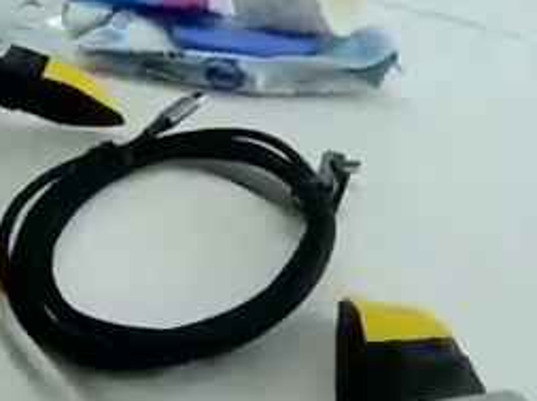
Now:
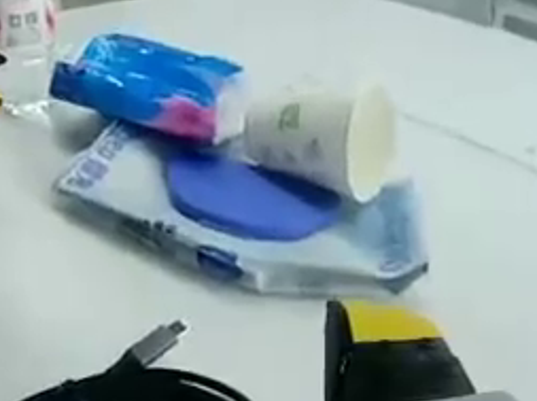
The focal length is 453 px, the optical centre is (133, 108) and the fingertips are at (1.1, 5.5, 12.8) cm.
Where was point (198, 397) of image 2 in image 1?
[223, 145]
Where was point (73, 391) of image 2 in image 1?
[117, 149]
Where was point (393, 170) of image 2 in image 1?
[364, 19]
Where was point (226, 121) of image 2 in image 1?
out of view
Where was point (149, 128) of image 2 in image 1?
[153, 6]
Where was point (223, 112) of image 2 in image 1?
out of view
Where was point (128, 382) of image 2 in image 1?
[160, 143]
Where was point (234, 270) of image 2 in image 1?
[237, 76]
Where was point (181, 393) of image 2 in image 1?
[207, 146]
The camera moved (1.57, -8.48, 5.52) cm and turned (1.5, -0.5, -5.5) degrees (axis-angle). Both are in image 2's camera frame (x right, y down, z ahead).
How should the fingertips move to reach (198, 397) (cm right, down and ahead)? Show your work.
Same point in image 1: (223, 145)
Lens distortion: too large to triangulate
Depth ≈ 14.4 cm
Right of the camera ≈ 2.4 cm
Down from the camera ≈ 10.9 cm
From the fingertips = (right, down, depth) − fingertips = (2.4, 10.9, 14.4) − (1.1, 5.5, 12.8) = (1.3, 5.4, 1.6) cm
Between the fingers? no
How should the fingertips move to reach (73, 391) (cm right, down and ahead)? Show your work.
Same point in image 1: (117, 149)
Lens distortion: too large to triangulate
Depth ≈ 14.6 cm
Right of the camera ≈ -2.3 cm
Down from the camera ≈ 10.8 cm
From the fingertips = (right, down, depth) − fingertips = (-2.3, 10.8, 14.6) − (1.1, 5.5, 12.8) = (-3.4, 5.3, 1.8) cm
Between the fingers? no
